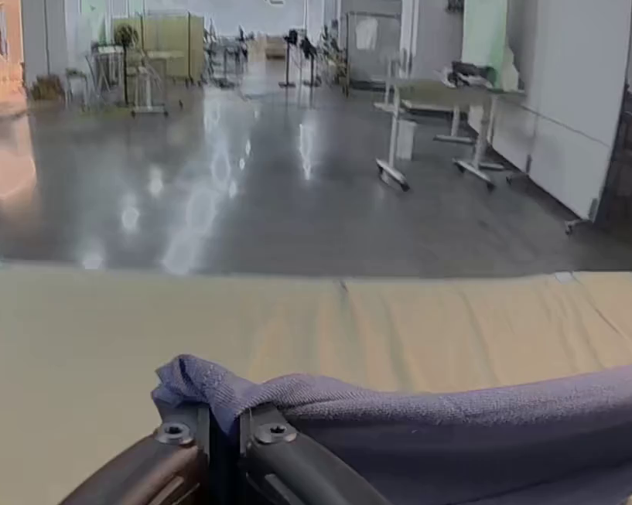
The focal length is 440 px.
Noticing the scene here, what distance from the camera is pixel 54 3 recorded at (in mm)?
5020

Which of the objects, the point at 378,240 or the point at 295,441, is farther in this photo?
the point at 378,240

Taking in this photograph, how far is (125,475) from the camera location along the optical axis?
7.1 centimetres

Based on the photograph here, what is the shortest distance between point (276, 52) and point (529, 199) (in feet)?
15.346

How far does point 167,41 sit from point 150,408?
258.97 inches

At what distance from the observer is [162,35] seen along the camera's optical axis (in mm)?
5811

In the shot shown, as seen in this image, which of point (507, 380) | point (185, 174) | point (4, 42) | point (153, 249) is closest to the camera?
point (507, 380)

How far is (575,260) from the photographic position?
7.428 ft

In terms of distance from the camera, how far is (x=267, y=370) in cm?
68.6

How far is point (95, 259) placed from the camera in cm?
188.6

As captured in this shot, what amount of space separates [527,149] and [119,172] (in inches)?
130.11

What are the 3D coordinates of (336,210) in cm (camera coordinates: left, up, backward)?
(-12.8, 24.8, -264.8)

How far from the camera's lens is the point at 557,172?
9.807ft

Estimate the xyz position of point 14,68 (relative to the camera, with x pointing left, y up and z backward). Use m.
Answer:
(4.748, 2.953, -5.477)

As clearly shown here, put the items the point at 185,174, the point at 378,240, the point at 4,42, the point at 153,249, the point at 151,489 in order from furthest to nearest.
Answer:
the point at 4,42
the point at 185,174
the point at 378,240
the point at 153,249
the point at 151,489

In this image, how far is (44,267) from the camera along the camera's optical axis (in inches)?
34.16

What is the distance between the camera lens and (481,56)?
12.079ft

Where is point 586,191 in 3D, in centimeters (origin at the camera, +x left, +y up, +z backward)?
(-182.7, 35.5, -262.5)

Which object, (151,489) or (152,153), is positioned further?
(152,153)

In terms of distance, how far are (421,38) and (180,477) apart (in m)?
6.072

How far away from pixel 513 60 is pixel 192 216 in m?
2.940

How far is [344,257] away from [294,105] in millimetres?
4060

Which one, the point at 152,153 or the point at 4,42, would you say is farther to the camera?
the point at 4,42
